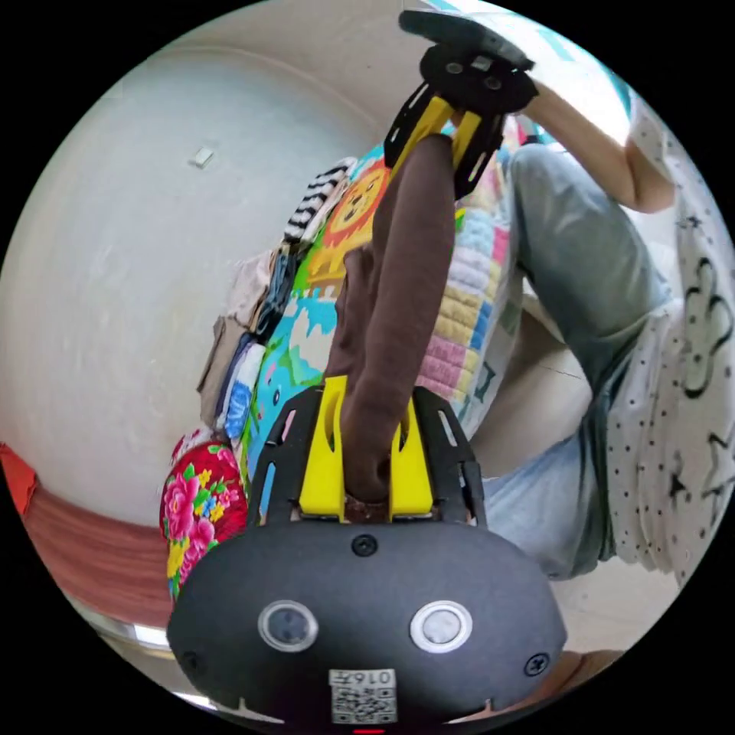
Estimate the true distance between the point at (x=362, y=204) and the point at (x=233, y=341). In m, please. Roughly is fine. Format: JSON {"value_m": 0.82}
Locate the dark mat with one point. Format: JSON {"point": null}
